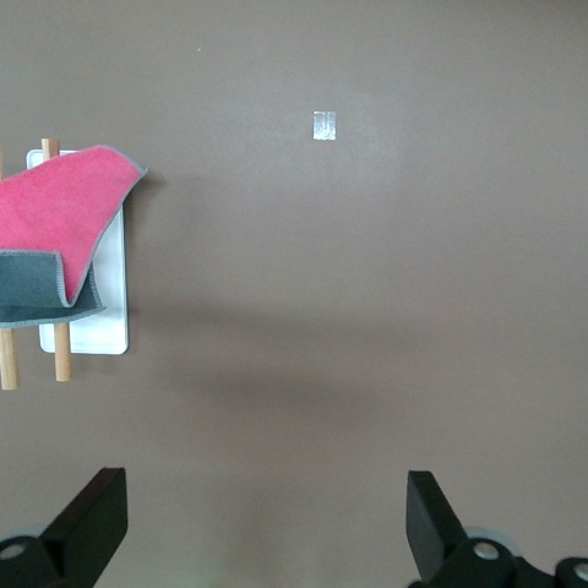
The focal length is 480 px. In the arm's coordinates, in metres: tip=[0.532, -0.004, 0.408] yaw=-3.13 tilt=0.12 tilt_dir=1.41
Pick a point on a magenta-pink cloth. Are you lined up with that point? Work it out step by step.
Magenta-pink cloth: at (59, 205)
Where the gripper would land: (297, 278)
Offset right in the image ~ -0.224 m
Offset up in the image ~ 0.093 m
Image right, in the arm's axes = (cos(yaw), sin(yaw)) = (cos(-3.13), sin(-3.13)) = (-1.000, -0.012)
Image up, in the arm's axes = (-sin(yaw), cos(yaw)) = (0.012, -1.000)
Move = offset right * image right + offset up * image up = -0.224 * (-1.000, -0.012) + 0.093 * (0.012, -1.000) = (0.225, -0.090) m
Target = tip + move = (0.532, -0.004) + (0.225, -0.090) = (0.757, -0.094) m
Distance to move = sqrt(0.225**2 + (-0.090)**2) = 0.242 m
Lined up (within 0.02 m)? 0.242 >= 0.02, so no
